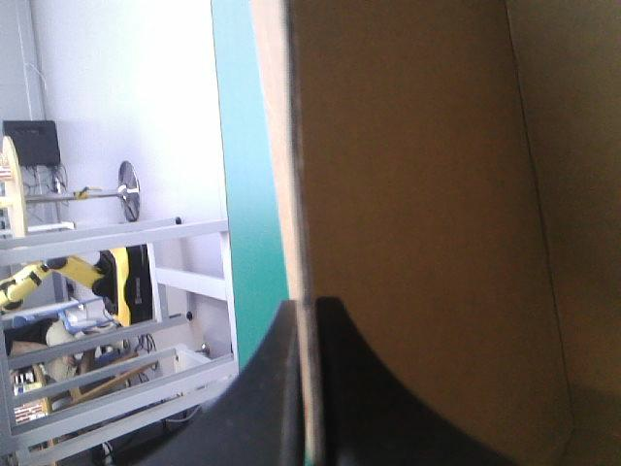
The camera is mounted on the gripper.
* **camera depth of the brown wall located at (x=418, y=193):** 7.5 inches
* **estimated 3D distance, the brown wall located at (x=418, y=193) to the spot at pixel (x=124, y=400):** 70.1 inches
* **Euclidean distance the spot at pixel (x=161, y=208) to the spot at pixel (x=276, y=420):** 116.8 inches
